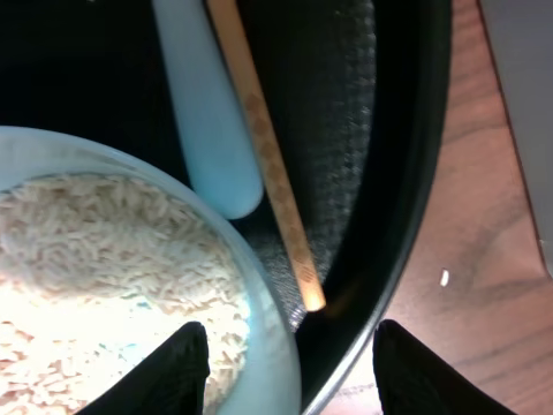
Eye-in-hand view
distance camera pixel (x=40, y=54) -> 11.3 centimeters.
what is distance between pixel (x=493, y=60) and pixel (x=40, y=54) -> 14.6 centimeters.
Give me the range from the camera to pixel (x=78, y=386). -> 12.3 centimeters.
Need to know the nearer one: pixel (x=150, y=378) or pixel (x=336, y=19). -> Pixel (x=150, y=378).
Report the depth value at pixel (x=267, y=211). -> 12.4 centimeters.
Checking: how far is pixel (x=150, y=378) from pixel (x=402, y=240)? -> 8.0 centimeters.
